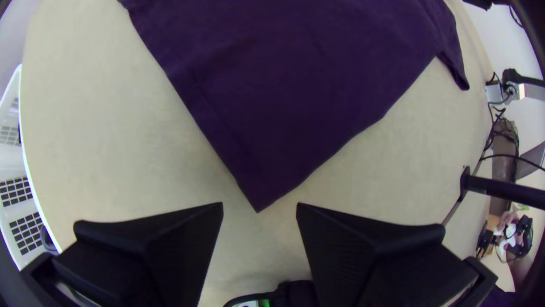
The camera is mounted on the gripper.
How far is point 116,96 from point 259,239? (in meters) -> 0.185 meters
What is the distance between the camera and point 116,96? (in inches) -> 5.5 inches
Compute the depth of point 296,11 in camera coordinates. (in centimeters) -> 15.0 centimeters
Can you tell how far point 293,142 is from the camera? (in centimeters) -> 15.7 centimeters
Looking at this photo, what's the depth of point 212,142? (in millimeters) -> 152 millimeters
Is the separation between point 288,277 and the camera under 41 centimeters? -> Yes
